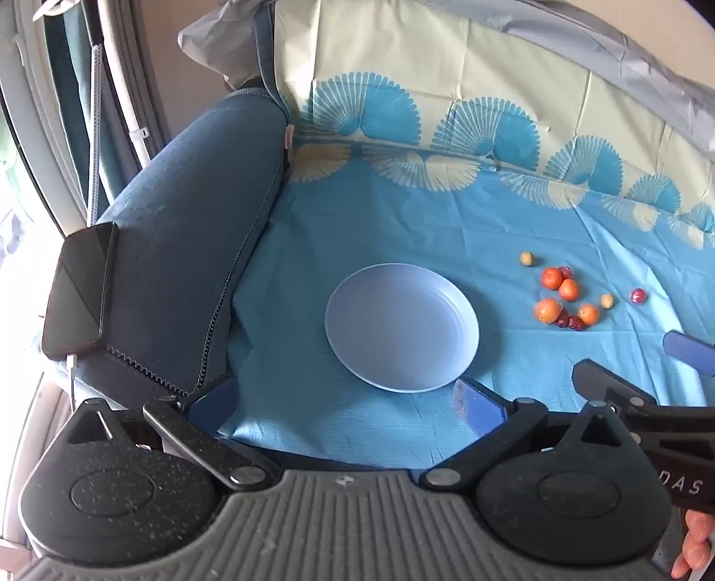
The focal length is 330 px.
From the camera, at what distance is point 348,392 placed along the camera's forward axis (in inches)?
14.58

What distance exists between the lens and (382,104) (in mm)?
614

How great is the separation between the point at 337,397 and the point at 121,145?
2.793ft

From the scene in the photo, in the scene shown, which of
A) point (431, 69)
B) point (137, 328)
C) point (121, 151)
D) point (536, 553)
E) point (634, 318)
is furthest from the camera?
point (121, 151)

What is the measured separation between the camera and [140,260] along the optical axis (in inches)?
11.61

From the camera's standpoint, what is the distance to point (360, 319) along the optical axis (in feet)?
1.404

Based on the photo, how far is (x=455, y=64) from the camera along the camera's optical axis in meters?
0.540

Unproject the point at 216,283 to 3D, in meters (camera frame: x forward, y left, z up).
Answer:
(0.392, 0.165, 0.020)

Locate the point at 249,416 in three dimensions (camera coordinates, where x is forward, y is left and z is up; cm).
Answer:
(33.3, 10.7, -12.7)

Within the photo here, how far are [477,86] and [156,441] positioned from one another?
767 millimetres

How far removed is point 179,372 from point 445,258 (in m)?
0.418

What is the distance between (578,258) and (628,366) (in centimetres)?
23.5

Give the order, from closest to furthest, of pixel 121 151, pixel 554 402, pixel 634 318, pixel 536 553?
pixel 536 553, pixel 554 402, pixel 634 318, pixel 121 151

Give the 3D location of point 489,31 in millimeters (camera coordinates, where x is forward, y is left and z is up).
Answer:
(476, -292, 555)

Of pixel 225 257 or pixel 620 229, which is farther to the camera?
pixel 620 229

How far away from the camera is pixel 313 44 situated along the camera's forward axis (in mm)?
538

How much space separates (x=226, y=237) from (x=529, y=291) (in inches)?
18.17

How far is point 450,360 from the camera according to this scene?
38.9cm

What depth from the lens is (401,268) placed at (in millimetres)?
469

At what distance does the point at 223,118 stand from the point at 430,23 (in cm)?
45.8

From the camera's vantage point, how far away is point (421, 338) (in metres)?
0.415

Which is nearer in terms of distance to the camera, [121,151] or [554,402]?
[554,402]

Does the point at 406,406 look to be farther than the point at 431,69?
No
